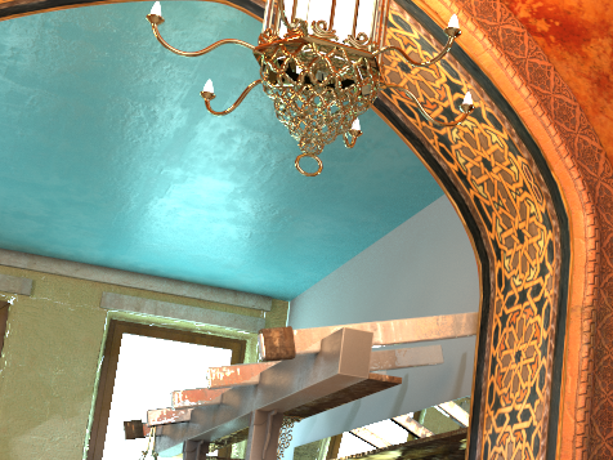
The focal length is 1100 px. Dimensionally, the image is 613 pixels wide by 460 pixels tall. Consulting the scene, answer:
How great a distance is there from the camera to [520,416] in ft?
18.7

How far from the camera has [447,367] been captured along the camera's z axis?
830 centimetres

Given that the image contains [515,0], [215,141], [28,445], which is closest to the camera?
[515,0]

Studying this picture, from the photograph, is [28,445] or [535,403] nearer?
[535,403]

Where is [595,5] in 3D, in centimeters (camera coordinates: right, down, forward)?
(153, -122, 590)

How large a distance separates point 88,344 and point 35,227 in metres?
1.60

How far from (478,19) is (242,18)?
5.58 feet

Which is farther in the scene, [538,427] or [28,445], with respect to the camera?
[28,445]

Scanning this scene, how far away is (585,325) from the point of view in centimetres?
532

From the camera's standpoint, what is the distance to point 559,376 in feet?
17.7

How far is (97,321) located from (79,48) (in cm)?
553

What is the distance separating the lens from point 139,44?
735cm

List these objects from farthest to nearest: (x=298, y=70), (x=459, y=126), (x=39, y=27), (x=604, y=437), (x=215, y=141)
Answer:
(x=215, y=141) > (x=39, y=27) > (x=459, y=126) > (x=604, y=437) > (x=298, y=70)

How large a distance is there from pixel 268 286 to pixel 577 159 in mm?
7357

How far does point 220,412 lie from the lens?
841 centimetres

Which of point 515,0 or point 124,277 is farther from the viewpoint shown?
point 124,277

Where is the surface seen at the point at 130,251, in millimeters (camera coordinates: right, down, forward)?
(-1759, 253, 11978)

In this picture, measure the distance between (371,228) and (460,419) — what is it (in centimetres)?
291

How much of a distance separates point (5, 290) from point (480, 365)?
724 cm

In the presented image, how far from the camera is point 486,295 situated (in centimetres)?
648

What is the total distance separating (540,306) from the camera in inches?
227

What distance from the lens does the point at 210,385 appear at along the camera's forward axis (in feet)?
24.2

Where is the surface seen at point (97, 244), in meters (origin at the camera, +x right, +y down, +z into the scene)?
(-2.06, 0.17, 11.84)
